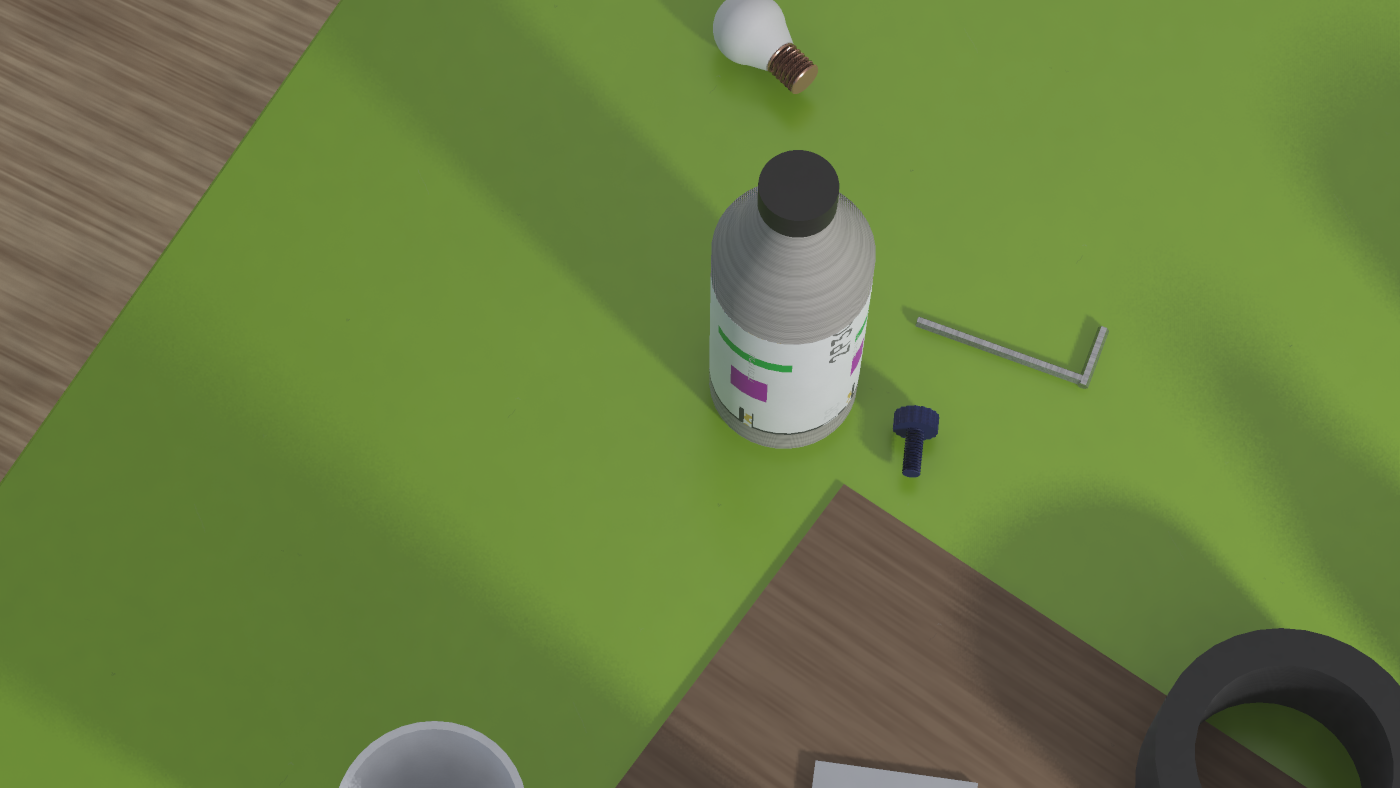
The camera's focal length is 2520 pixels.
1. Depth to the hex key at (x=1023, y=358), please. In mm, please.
1086
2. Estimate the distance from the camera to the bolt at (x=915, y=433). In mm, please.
1061
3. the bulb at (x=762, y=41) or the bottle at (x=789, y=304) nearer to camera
bottle
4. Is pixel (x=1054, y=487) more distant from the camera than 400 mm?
yes
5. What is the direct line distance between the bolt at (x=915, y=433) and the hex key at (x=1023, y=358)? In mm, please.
63
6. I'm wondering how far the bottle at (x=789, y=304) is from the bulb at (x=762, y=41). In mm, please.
208
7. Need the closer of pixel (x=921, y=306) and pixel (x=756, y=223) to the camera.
pixel (x=756, y=223)
